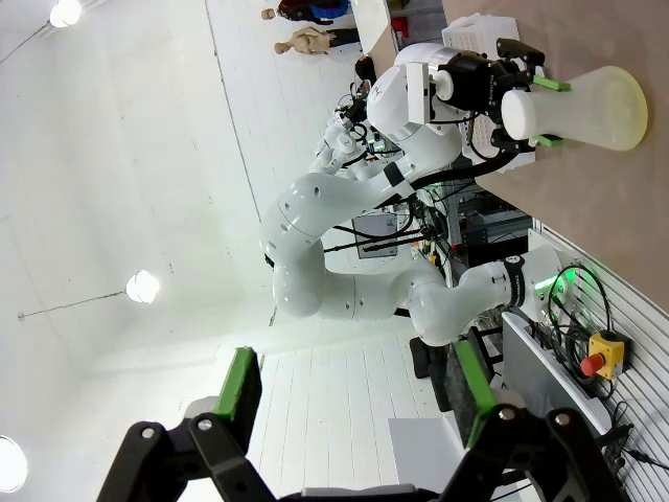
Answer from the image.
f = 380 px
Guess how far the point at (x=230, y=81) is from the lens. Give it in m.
roughly 3.971 metres
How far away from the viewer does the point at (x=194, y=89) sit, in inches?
roughly 155.5 inches
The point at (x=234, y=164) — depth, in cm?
roughly 431.9 centimetres
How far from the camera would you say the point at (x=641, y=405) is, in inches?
roughly 20.8 inches
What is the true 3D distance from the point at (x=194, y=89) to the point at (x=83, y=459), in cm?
roughly 414.8 centimetres
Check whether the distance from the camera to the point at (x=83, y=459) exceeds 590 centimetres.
no
